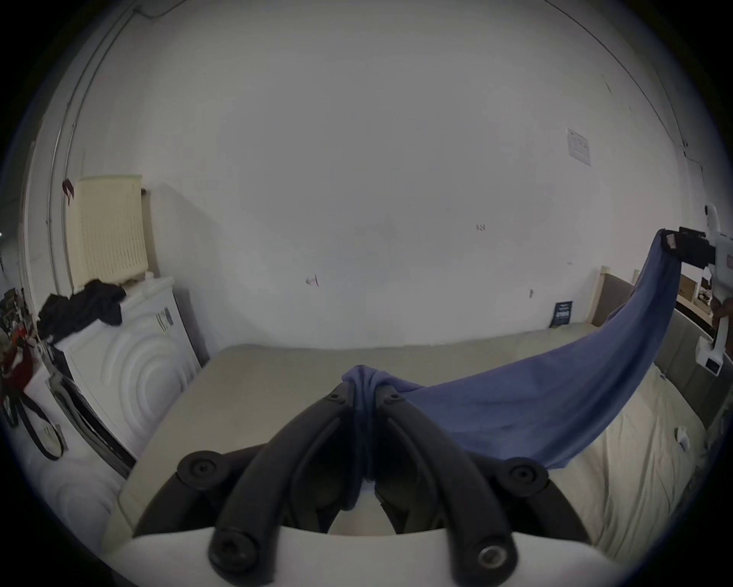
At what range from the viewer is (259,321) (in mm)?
836

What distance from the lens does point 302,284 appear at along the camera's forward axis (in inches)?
30.99

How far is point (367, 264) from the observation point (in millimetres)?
766

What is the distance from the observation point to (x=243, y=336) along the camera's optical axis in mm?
861

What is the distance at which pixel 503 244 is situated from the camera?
2.461 ft

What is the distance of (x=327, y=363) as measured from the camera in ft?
2.405

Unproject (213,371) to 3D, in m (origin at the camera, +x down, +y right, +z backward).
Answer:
(0.277, -0.555, -0.626)

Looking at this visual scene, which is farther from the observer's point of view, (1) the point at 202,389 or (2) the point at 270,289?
(2) the point at 270,289

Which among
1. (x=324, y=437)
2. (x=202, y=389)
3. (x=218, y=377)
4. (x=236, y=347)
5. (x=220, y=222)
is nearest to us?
(x=324, y=437)

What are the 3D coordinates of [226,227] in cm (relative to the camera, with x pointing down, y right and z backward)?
(-26.0, -54.4, -69.8)

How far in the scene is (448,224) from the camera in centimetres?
72.0

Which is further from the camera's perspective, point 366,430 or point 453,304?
point 453,304

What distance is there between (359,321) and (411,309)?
20.9 cm

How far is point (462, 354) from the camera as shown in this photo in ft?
2.467

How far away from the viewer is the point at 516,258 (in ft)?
2.534

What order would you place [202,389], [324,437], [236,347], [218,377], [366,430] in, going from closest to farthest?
[324,437] < [366,430] < [202,389] < [218,377] < [236,347]

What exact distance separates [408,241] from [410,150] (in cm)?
32.5

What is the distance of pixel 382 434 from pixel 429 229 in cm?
73.9

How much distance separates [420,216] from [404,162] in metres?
0.200

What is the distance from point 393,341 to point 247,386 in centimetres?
58.0

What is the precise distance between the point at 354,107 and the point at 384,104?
10.2 centimetres

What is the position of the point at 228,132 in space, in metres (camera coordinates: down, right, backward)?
(-0.620, -0.531, -0.561)

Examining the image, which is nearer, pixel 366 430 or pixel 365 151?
pixel 366 430
